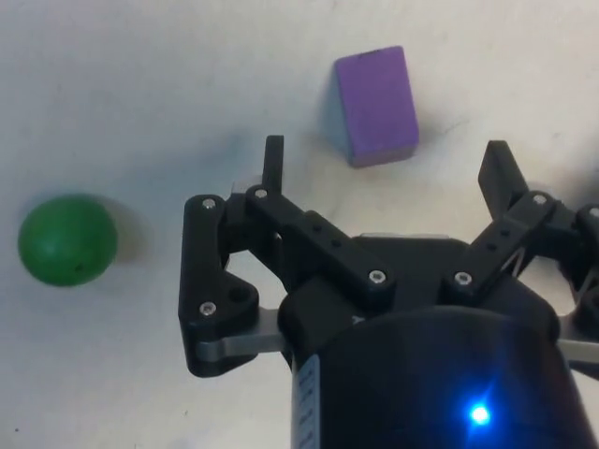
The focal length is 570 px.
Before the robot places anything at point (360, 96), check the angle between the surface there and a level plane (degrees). ~44°
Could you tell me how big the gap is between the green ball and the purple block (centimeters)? ~12.1 cm
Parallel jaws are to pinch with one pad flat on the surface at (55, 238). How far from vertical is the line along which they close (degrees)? ~46°
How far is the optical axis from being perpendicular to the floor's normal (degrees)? ~49°
